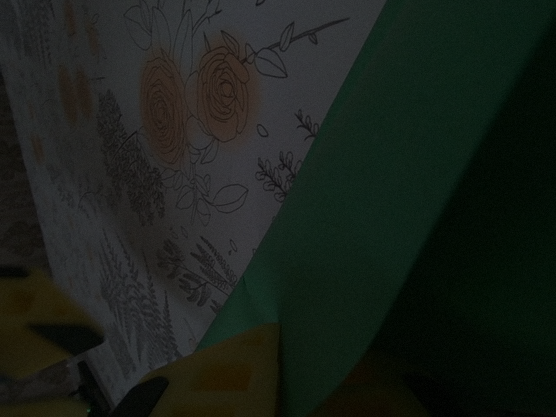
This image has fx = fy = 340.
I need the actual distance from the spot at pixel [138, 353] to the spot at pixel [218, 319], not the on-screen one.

Roughly 15.9 centimeters.

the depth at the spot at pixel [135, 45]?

Roughly 13.2 centimeters.

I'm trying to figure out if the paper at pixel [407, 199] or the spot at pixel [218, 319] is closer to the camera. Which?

The paper at pixel [407, 199].

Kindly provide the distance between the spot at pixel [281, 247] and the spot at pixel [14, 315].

Roughly 11.4 centimeters.

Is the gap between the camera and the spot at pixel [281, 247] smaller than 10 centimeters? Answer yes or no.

Yes.

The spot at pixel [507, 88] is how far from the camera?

Roughly 4.1 centimeters.

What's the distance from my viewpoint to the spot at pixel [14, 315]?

Roughly 12.5 centimeters.

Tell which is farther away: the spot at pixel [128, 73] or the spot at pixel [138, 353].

The spot at pixel [138, 353].

